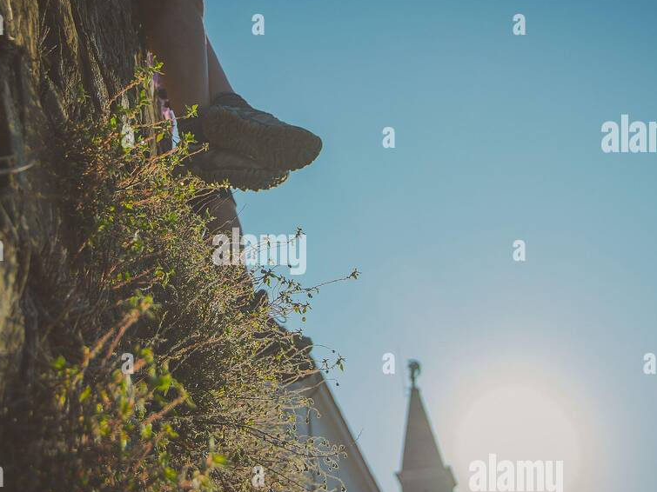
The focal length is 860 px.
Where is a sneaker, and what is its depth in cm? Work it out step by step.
Location: (258, 135)
Edges: (202, 110), (316, 157)
Apparent size = sqrt((316 - 202)**2 + (157 - 110)**2) = 123 px
Real size ~ 25.0 cm
Distance from the camera = focal length * real size / apparent size = 860 * 25.0 / 123 = 174.8 cm
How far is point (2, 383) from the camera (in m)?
1.310
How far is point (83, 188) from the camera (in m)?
1.452
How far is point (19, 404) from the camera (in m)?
1.317
